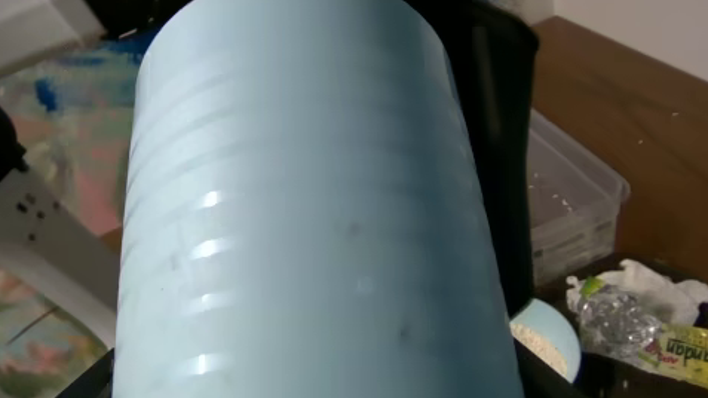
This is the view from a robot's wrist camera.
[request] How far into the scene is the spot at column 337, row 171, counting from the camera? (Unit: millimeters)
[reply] The distance between the lens and the spot at column 337, row 171 is 65 mm.
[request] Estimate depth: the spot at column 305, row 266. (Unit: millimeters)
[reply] The spot at column 305, row 266 sits 58 mm from the camera.
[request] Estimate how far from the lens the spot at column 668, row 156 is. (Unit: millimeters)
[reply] Looking through the camera, the spot at column 668, row 156 is about 629 mm away.
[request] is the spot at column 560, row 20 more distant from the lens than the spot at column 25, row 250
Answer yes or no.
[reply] yes
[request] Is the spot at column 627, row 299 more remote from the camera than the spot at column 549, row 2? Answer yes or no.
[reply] no
